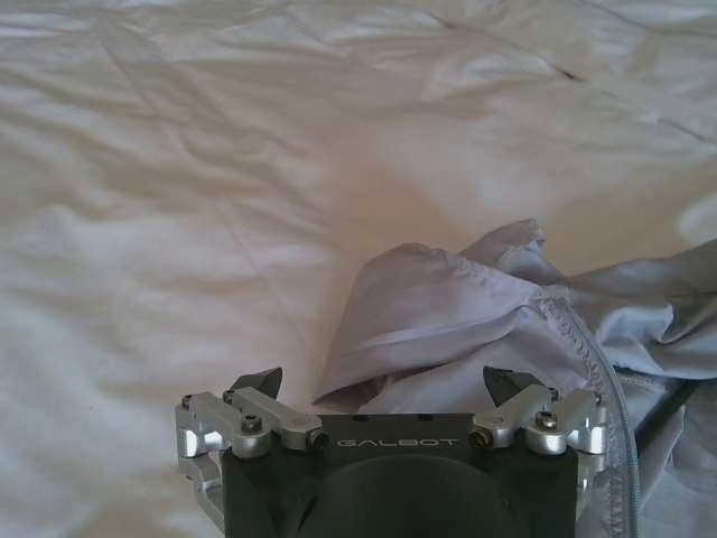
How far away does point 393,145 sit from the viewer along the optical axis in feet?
1.69

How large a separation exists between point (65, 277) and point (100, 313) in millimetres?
49

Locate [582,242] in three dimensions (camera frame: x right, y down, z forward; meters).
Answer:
(0.217, -0.031, 0.430)

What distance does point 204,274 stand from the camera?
354 millimetres

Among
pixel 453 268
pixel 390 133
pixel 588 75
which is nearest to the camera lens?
pixel 453 268

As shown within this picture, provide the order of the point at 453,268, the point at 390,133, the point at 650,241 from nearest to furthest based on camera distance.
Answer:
the point at 453,268 → the point at 650,241 → the point at 390,133

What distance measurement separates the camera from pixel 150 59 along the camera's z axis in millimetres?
677

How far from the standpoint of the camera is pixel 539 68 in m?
0.72

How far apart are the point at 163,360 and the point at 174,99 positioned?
1.352ft

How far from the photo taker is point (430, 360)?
0.857 ft

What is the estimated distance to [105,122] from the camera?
51.8 cm

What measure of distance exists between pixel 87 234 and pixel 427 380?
310 millimetres

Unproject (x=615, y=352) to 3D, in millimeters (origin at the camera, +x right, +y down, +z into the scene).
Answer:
(167, 51, 287)

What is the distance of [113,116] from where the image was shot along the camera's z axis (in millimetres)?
533

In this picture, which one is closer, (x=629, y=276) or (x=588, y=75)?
(x=629, y=276)

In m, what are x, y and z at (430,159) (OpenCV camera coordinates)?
(0.080, -0.131, 0.502)

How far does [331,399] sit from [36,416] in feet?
0.59

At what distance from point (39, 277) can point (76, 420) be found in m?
0.13

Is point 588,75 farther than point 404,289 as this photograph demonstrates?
Yes

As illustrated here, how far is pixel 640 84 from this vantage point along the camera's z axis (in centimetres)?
64.2

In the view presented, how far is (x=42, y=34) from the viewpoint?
0.73m

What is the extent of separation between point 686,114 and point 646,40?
0.606ft

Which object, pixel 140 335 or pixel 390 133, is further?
pixel 390 133
